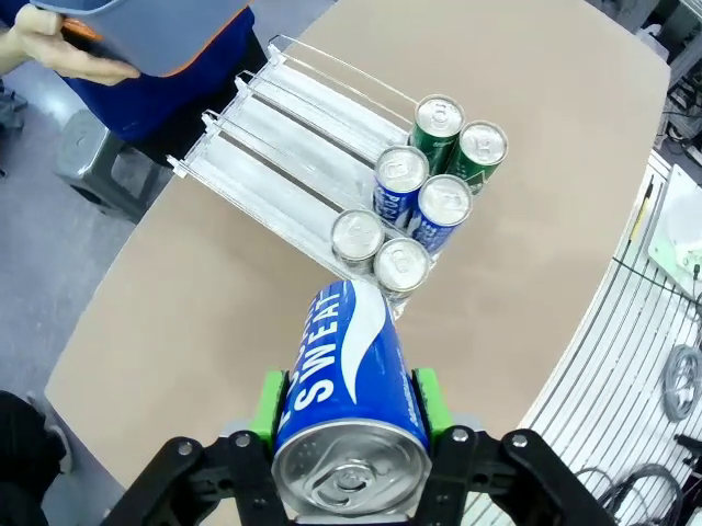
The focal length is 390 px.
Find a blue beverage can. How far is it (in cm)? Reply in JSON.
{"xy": [352, 441], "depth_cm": 10.0}
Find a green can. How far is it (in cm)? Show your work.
Pixel: (440, 119)
Endpoints: (413, 125), (454, 142)
Span in pixels = sqrt((454 - 413)^2 + (142 - 125)^2) = 44 px
Actual span ≈ 4.5 cm
Depth = focal length * actual span / span in pixels = 390 * 4.5 / 44 = 39.9 cm
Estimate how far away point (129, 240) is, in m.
0.520
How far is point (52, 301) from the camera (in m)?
1.420
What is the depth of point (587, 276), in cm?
48.7
